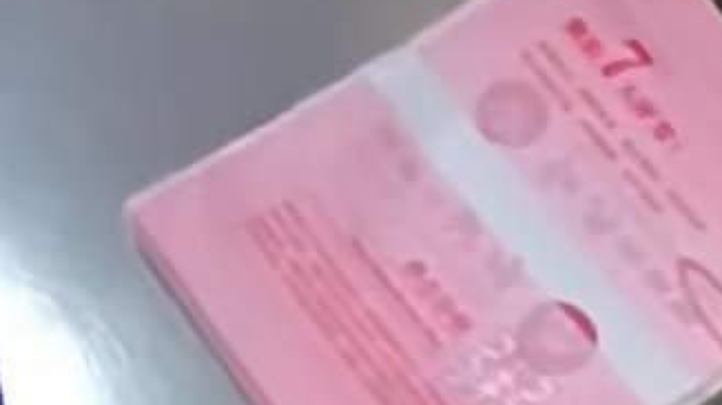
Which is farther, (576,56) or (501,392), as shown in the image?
(576,56)

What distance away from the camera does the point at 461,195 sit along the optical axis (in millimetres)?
417

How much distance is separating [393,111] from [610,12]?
0.221 feet

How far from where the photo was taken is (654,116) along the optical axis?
431 mm

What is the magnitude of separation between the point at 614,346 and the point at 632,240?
3.1 cm

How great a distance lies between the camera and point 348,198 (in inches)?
16.19

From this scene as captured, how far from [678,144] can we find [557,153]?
3.4 cm

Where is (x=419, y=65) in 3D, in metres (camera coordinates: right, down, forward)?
(0.016, -0.036, 0.427)

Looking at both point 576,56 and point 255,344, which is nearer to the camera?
point 255,344

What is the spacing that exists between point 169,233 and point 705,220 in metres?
0.138

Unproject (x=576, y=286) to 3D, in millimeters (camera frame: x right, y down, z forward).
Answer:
(55, 21, 406)

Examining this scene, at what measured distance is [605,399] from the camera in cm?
39.0

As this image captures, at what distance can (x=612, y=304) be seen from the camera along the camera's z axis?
0.404m

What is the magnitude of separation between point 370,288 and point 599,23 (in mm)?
99

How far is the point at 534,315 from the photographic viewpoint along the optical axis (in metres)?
0.399

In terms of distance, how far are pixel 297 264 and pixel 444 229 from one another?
0.038m

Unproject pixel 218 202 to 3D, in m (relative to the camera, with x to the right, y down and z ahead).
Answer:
(-0.036, 0.000, 0.408)

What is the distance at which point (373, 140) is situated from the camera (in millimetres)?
417

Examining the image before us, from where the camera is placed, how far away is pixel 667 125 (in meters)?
0.430

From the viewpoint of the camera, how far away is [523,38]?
434mm
